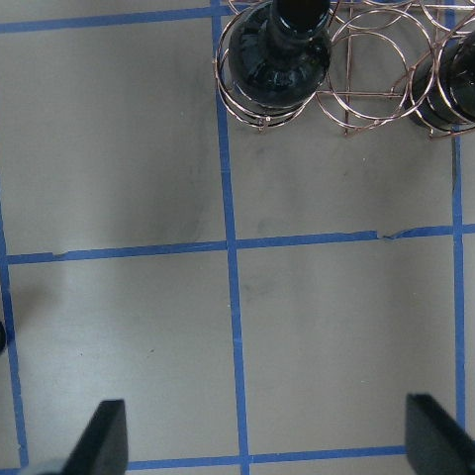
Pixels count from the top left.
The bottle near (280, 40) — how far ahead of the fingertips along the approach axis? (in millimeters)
99
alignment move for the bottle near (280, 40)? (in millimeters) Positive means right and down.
15, -156
